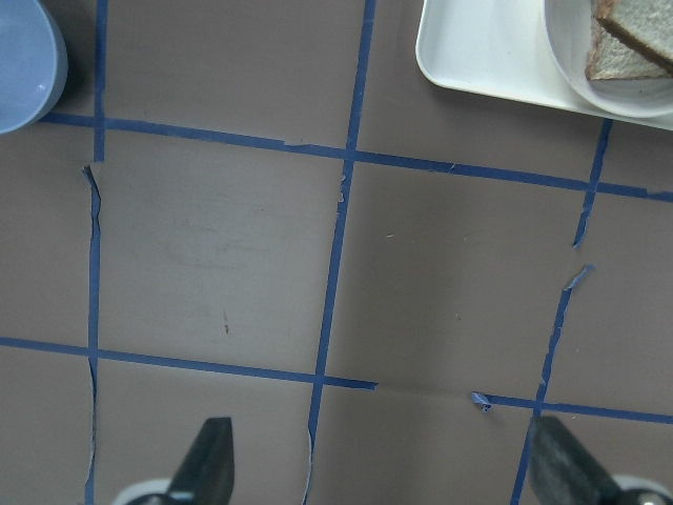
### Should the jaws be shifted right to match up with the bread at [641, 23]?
yes

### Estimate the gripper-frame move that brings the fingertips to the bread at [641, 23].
right 24.0 cm / up 22.3 cm / forward 26.6 cm

